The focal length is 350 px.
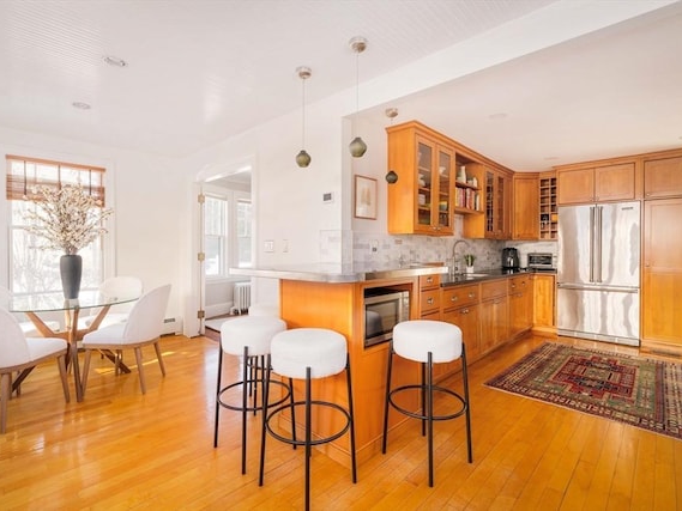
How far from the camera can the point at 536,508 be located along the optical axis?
5.40 feet

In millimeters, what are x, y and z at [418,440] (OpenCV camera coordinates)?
(486, 1163, 2188)

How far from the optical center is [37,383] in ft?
10.0

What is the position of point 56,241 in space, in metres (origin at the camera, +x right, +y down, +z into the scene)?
(-2.41, -0.12, 2.87)

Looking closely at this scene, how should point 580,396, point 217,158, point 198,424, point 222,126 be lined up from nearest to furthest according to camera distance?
1. point 198,424
2. point 580,396
3. point 222,126
4. point 217,158

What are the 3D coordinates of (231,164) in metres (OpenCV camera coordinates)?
(-1.26, -1.05, 3.97)

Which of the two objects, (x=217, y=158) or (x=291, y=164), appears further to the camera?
(x=217, y=158)

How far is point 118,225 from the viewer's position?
14.1 feet

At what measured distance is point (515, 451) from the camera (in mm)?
2097

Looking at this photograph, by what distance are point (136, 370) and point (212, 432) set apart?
1647 millimetres

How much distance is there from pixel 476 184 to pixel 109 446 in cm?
443

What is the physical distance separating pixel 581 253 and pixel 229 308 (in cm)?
545

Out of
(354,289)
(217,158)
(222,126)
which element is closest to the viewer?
(354,289)

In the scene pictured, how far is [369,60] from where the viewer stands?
2358 mm

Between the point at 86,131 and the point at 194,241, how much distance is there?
1.70 metres

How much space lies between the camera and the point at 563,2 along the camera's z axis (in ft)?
6.03

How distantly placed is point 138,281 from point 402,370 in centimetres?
307

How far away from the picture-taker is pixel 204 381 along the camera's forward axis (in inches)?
123

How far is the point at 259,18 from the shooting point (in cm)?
191

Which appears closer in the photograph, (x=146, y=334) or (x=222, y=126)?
(x=146, y=334)

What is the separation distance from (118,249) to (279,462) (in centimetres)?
363

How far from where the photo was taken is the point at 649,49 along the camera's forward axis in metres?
2.14
